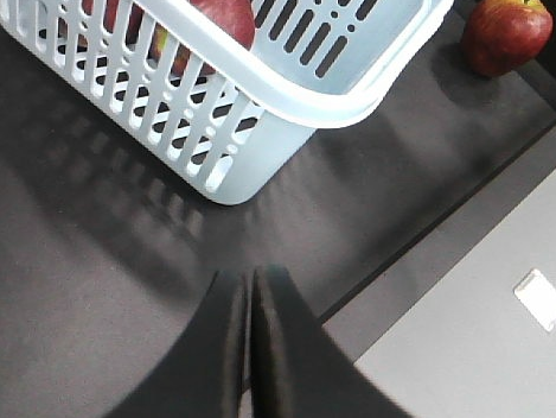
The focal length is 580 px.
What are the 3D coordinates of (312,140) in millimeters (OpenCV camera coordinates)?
(27, -54, 460)

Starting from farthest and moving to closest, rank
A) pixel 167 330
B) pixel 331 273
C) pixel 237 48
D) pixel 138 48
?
pixel 331 273, pixel 167 330, pixel 138 48, pixel 237 48

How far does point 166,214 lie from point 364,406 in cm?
31.8

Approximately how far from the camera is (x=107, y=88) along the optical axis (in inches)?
14.07

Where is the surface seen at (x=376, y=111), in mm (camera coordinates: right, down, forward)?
(85, -84, 505)

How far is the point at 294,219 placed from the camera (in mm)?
417

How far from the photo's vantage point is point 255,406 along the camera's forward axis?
102mm

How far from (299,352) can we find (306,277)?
31.4 centimetres

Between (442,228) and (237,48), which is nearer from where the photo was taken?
(237,48)

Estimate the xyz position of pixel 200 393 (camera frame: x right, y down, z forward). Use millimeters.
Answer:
(-10, 23, 74)

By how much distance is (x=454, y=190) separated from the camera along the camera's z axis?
0.492 metres

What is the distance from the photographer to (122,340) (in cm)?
33.1

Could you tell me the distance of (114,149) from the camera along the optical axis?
0.387 metres

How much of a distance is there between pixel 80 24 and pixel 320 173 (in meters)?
0.205

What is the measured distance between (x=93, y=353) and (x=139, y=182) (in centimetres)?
11.4

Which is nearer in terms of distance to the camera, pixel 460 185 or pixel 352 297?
pixel 352 297

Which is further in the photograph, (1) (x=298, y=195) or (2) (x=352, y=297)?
(1) (x=298, y=195)

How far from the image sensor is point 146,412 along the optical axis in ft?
0.228

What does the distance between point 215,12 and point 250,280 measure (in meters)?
0.293

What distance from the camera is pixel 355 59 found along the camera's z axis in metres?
0.427

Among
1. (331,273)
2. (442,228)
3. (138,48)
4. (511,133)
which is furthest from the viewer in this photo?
(511,133)

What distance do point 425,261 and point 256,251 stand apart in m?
0.107

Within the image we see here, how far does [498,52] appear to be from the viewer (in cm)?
54.6
